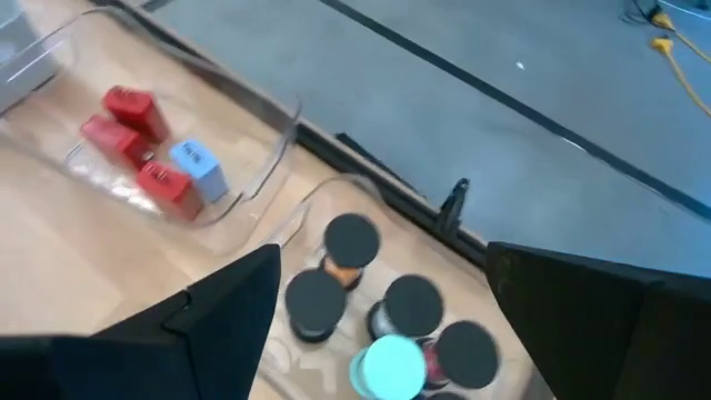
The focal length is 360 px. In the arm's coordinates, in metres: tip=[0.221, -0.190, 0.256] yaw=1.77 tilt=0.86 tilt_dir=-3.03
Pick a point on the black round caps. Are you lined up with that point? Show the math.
Black round caps: at (354, 236)
Where the gripper would land if lowered straight down: (335, 351)
Gap right in the image ≈ 0.006 m
Gap up in the image ≈ 0.076 m
Image right, in the arm's axes = (cos(yaw), sin(yaw)) = (cos(1.77), sin(1.77)) = (-0.198, 0.980)
Image up, in the arm's axes = (-sin(yaw), cos(yaw)) = (-0.980, -0.198)
Move = gap right × image right + gap up × image up = 0.006 × (-0.198, 0.980) + 0.076 × (-0.980, -0.198) = (-0.076, -0.009) m
Target = tip + move = (0.221, -0.190) + (-0.076, -0.009) = (0.145, -0.199) m
Distance to move = √((-0.076)² + (-0.009)²) = 0.077 m
Lined up (within 0.02 m)? 0.077 ≥ 0.02, so no
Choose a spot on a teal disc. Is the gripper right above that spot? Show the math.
Teal disc: at (388, 367)
Where the gripper would land if lowered straight down: (335, 351)
Gap right in the image ≈ 0.031 m
Gap up in the image ≈ -0.019 m
Image right, in the arm's axes = (cos(yaw), sin(yaw)) = (cos(1.77), sin(1.77)) = (-0.198, 0.980)
Image up, in the arm's axes = (-sin(yaw), cos(yaw)) = (-0.980, -0.198)
Move = gap right × image right + gap up × image up = 0.031 × (-0.198, 0.980) + (-0.019) × (-0.980, -0.198) = (0.012, 0.034) m
Target = tip + move = (0.221, -0.190) + (0.012, 0.034) = (0.233, -0.156) m
Distance to move = √(0.012² + 0.034²) = 0.036 m
Lined up (within 0.02 m)? 0.036 ≥ 0.02, so no
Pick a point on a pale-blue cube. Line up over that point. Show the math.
Pale-blue cube: at (197, 167)
Where the gripper would land if lowered straight down: (335, 351)
Gap right in the image ≈ -0.145 m
Gap up in the image ≈ 0.158 m
Image right, in the arm's axes = (cos(yaw), sin(yaw)) = (cos(1.77), sin(1.77)) = (-0.198, 0.980)
Image up, in the arm's axes = (-sin(yaw), cos(yaw)) = (-0.980, -0.198)
Move = gap right × image right + gap up × image up = -0.145 × (-0.198, 0.980) + 0.158 × (-0.980, -0.198) = (-0.126, -0.173) m
Target = tip + move = (0.221, -0.190) + (-0.126, -0.173) = (0.095, -0.363) m
Distance to move = √((-0.126)² + (-0.173)²) = 0.214 m
Lined up already (within 0.02 m)? 0.214 ≥ 0.02, so no
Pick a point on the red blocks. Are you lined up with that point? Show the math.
Red blocks: at (132, 145)
Where the gripper would land if lowered straight down: (335, 351)
Gap right in the image ≈ -0.220 m
Gap up in the image ≈ 0.188 m
Image right, in the arm's axes = (cos(yaw), sin(yaw)) = (cos(1.77), sin(1.77)) = (-0.198, 0.980)
Image up, in the arm's axes = (-sin(yaw), cos(yaw)) = (-0.980, -0.198)
Move = gap right × image right + gap up × image up = -0.220 × (-0.198, 0.980) + 0.188 × (-0.980, -0.198) = (-0.141, -0.253) m
Target = tip + move = (0.221, -0.190) + (-0.141, -0.253) = (0.080, -0.443) m
Distance to move = √((-0.141)² + (-0.253)²) = 0.290 m
Lined up (within 0.02 m)? 0.290 ≥ 0.02, so no
